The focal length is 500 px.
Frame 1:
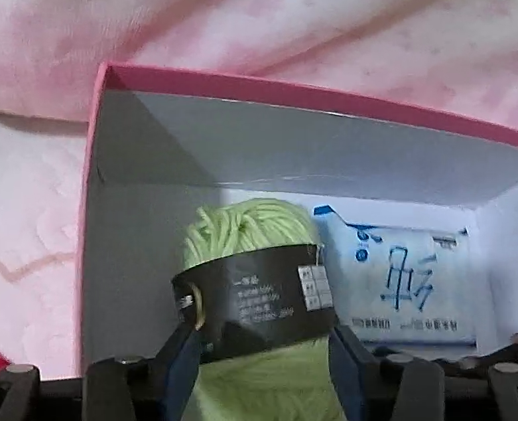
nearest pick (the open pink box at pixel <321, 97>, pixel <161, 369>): Pixel <161, 369>
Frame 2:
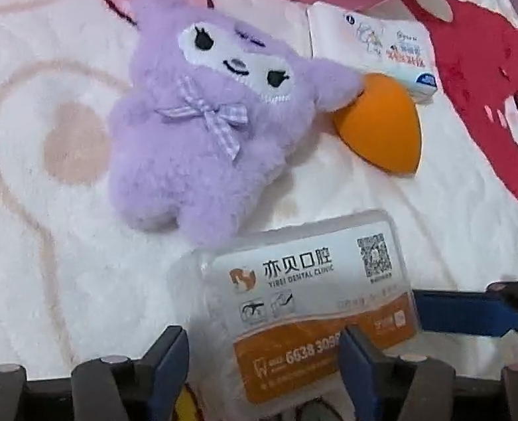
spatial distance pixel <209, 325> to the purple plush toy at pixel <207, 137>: 62 mm
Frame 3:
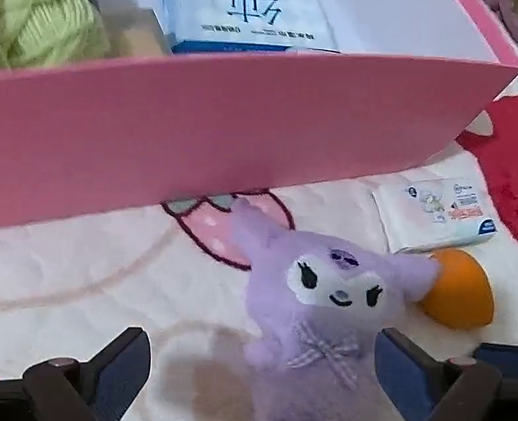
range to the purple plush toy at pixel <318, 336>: 205 mm
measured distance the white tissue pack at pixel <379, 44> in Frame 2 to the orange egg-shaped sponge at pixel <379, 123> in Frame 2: 63 mm
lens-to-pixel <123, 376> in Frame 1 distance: 96 mm
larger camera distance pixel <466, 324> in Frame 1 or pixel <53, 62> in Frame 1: Pixel <466, 324> in Frame 1
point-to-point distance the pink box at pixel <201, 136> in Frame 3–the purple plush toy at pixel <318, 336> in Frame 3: 99 mm
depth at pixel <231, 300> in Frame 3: 239 mm
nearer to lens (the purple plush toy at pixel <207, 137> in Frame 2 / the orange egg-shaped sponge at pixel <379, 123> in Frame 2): The purple plush toy
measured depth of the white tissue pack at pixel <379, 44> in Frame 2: 261 mm
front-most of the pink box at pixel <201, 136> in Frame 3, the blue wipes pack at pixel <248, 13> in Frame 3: The pink box
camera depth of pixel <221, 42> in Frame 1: 230 mm
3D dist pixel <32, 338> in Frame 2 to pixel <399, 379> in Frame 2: 109 mm
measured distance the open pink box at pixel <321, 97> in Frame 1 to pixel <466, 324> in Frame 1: 192 mm
